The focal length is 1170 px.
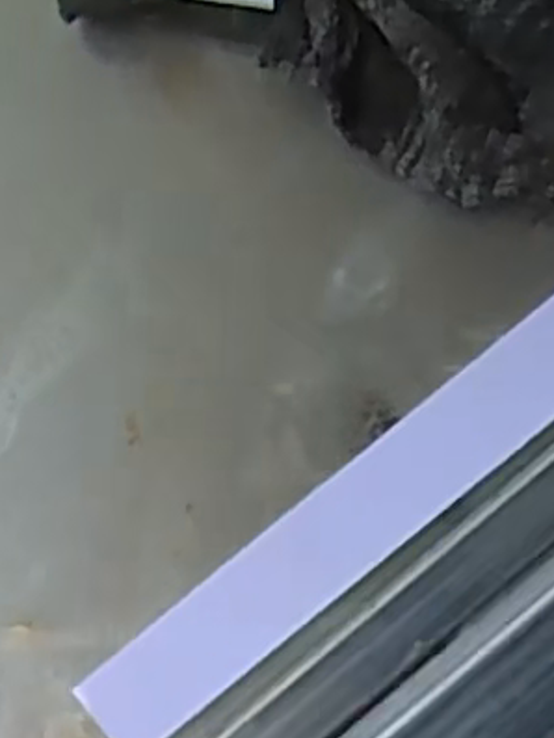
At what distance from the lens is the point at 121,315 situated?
354mm

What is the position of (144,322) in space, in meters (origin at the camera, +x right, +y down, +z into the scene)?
(-0.041, -0.014, 0.354)

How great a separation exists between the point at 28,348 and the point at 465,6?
16.4cm

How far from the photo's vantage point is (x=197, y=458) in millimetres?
353

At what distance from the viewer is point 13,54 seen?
352mm

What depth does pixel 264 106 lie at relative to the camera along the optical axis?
1.149 feet

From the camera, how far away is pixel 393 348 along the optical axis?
352 millimetres

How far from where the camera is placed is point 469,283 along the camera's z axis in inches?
13.84

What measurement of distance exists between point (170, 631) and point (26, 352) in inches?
3.71

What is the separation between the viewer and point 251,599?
34.6 cm

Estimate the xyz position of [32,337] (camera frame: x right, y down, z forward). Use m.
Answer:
(-0.074, -0.010, 0.352)

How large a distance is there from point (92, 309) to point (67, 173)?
4.2cm

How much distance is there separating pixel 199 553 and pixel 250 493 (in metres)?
0.023

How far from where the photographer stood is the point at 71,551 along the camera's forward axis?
1.139 ft

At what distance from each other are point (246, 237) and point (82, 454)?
0.270ft

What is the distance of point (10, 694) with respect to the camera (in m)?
0.342

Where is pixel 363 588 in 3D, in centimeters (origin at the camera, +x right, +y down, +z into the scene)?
(2.5, 6.5, 34.4)
